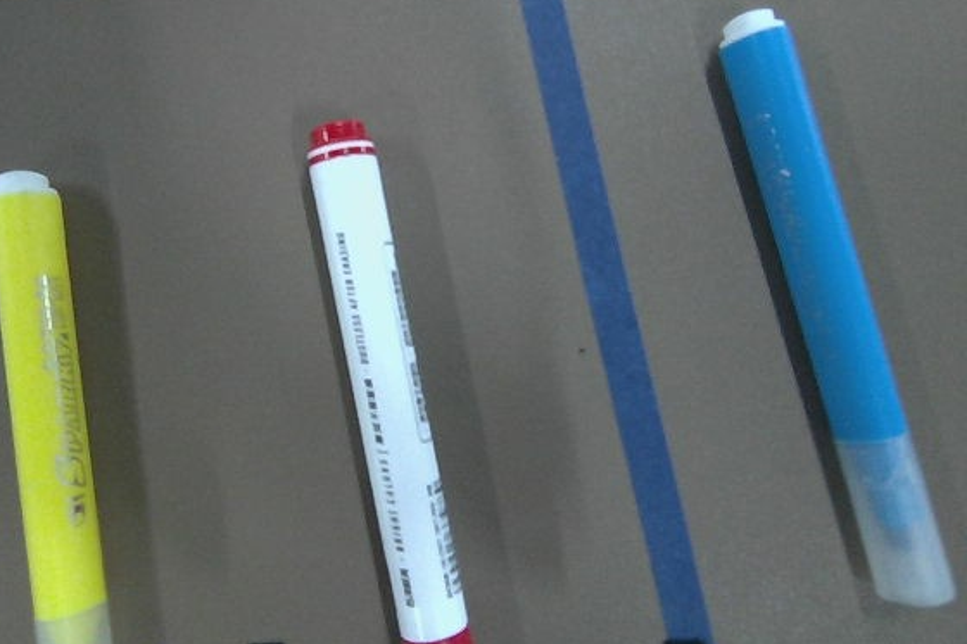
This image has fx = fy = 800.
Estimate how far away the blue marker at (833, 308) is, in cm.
17.2
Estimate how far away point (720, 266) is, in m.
0.186
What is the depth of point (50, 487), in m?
0.173
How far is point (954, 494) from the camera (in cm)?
18.1
